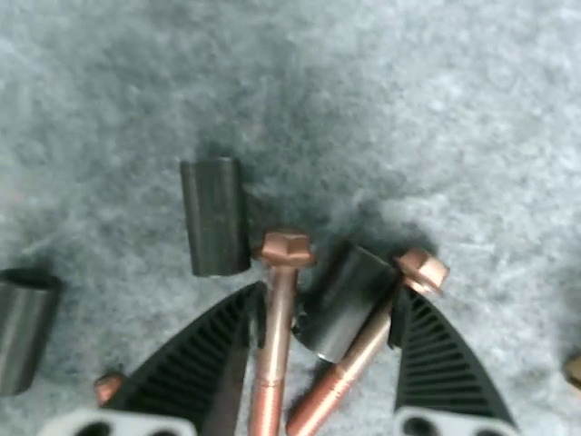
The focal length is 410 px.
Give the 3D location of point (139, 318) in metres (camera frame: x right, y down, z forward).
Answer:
(-0.051, 0.031, 0.129)

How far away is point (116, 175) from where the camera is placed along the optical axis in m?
0.12

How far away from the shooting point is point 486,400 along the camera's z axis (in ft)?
0.27

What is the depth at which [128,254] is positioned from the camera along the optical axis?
0.13 m

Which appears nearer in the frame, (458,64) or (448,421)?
(448,421)

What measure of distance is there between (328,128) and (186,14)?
52 mm

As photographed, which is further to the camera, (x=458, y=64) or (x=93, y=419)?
(x=458, y=64)

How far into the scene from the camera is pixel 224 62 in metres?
0.12

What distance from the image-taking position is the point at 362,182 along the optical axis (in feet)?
0.41

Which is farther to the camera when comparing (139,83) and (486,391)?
(139,83)

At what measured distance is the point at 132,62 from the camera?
12.0 centimetres

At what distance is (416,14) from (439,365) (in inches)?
3.84

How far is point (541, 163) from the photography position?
12.7 cm

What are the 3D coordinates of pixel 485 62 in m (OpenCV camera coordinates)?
(0.055, -0.047, 0.124)

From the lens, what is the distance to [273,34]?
0.395 feet

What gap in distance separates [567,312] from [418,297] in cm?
5.5

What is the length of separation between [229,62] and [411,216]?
0.07 m

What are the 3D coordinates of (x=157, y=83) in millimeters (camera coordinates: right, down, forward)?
(-42, -40, 120)

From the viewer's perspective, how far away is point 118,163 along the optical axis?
12.3cm

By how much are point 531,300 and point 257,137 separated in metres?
0.10

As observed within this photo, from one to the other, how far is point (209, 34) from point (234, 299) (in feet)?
0.25
